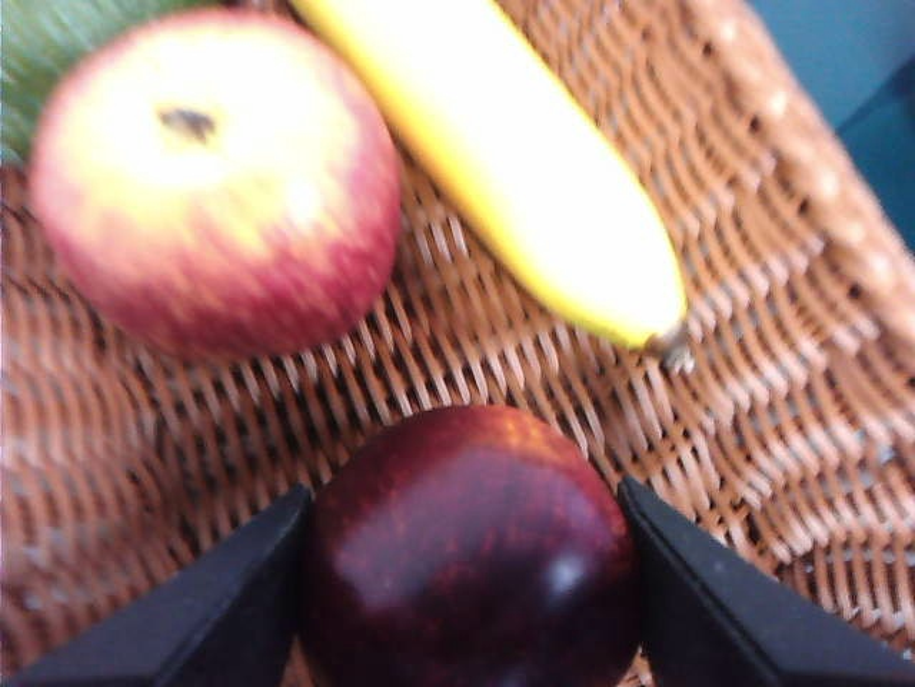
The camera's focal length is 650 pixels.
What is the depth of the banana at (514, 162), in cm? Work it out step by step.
Real span ≈ 3.7 cm
Edge pixels: (457, 209), (581, 109)
Apparent span = √((581 - 457)² + (209 - 109)²) = 159 px
Depth = focal length · real span / apparent span = 650 · 3.7 / 159 = 15.1 cm
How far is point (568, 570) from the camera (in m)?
0.096
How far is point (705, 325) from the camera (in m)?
0.161
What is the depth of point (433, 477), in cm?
10.3
